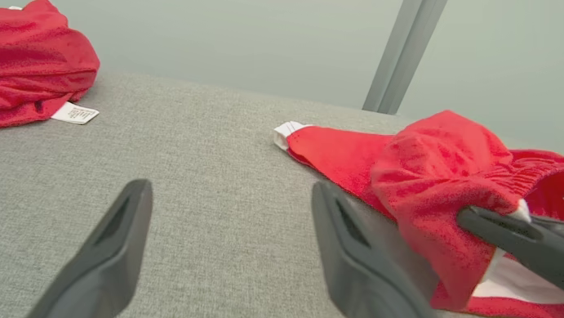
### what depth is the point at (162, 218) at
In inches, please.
9.7

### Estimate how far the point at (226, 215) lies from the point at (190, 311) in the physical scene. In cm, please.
7.6

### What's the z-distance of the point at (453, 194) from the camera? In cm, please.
19.5

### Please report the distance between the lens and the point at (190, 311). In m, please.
0.200

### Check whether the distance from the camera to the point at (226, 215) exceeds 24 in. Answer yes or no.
No.

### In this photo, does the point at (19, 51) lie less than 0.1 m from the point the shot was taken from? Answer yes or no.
No.

